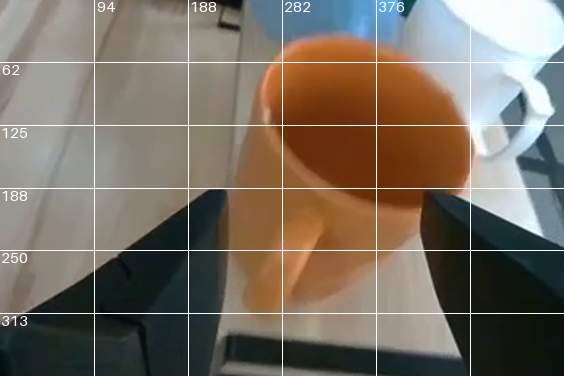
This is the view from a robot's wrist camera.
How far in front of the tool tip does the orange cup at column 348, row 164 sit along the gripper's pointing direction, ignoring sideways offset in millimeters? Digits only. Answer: 131
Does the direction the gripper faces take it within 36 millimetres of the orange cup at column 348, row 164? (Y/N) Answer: N
